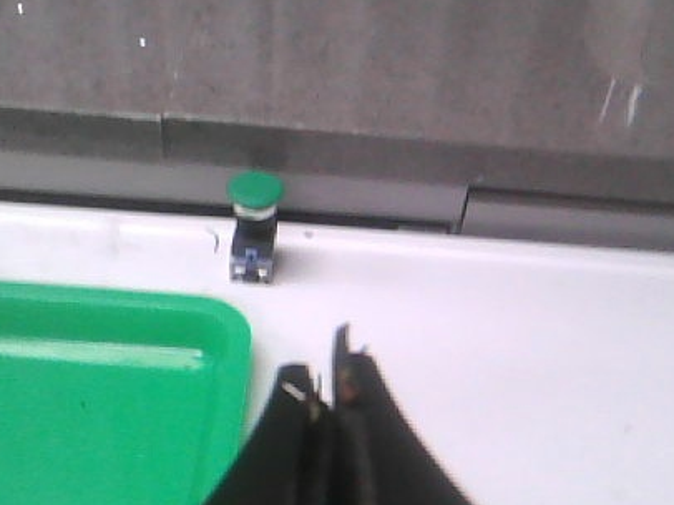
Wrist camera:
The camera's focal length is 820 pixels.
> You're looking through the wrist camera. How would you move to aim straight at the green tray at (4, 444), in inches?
Translate 7.0 inches left and 8.5 inches down.
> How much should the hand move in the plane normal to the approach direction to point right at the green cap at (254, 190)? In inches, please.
The gripper should go 1.8 inches left and 4.4 inches down.
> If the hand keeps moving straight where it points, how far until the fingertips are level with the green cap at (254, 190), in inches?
That'd be 16.2 inches.
